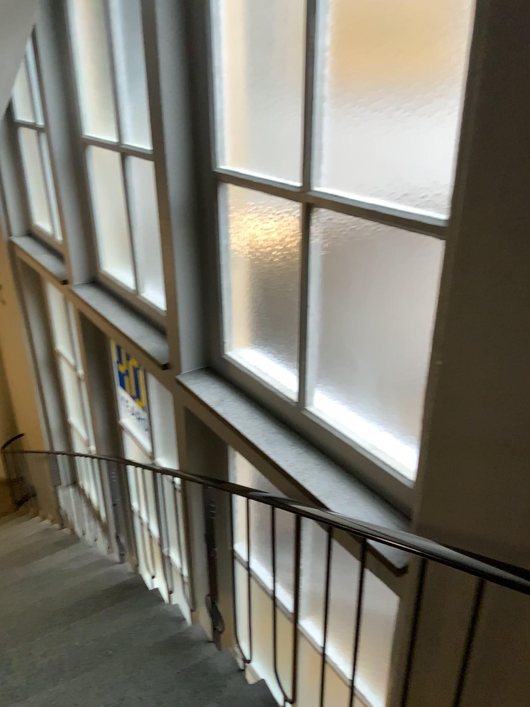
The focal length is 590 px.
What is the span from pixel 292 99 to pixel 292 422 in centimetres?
130

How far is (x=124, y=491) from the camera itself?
4.11 m

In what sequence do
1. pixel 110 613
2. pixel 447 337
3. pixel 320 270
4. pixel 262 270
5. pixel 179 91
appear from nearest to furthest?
pixel 447 337 < pixel 320 270 < pixel 179 91 < pixel 262 270 < pixel 110 613

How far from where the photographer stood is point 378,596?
218cm

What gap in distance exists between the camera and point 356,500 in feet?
6.82

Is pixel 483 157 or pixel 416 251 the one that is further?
pixel 416 251

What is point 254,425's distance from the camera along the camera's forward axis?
99.4 inches

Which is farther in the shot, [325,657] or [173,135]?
[173,135]

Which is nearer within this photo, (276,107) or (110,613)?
(276,107)

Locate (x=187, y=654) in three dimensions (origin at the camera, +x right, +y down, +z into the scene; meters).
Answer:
(-0.34, 1.39, 2.64)

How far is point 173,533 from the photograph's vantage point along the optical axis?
3.37 m

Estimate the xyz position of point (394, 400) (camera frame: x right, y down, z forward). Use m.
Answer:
(0.44, 0.18, 1.98)

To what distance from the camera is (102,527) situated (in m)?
4.61

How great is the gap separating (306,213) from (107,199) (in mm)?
2335

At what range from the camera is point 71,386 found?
4.78m

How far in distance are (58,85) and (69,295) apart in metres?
1.40

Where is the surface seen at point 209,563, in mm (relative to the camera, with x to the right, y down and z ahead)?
(-308, 1241, 3340)

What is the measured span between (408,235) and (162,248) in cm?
140

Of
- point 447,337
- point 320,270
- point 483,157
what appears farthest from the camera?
point 320,270

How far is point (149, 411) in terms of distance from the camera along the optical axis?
4.10 m

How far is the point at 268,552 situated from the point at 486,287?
2.29 m

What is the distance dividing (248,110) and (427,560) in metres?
1.92

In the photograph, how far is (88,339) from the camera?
458 centimetres
